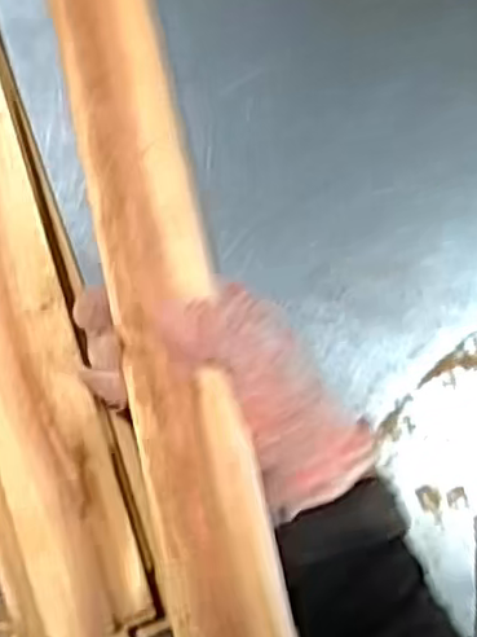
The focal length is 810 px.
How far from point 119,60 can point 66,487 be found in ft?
0.757

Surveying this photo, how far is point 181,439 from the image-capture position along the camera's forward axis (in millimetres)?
400

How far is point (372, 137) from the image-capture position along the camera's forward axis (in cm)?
55.9

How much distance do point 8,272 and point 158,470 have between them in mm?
133

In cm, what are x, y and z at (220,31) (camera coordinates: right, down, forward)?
(-1.2, -18.8, 53.0)

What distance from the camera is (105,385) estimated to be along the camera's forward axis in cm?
42.3

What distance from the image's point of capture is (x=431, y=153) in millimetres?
571

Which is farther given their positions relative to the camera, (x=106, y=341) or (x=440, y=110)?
(x=440, y=110)

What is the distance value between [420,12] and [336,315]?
0.726 ft

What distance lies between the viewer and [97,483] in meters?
0.443

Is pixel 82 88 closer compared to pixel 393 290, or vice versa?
pixel 82 88

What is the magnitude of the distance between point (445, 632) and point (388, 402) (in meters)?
0.179

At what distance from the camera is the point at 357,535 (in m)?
0.373

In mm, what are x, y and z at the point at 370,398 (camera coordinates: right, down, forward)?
(85, 52, 542)

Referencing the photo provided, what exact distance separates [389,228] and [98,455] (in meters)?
0.251

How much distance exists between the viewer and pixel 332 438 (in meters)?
0.397

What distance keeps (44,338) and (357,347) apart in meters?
0.211

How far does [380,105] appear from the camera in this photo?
0.563 meters

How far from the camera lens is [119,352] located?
420mm

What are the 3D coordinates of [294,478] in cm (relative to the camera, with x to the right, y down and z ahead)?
(2.6, 7.7, 39.9)

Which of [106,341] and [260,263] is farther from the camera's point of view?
[260,263]
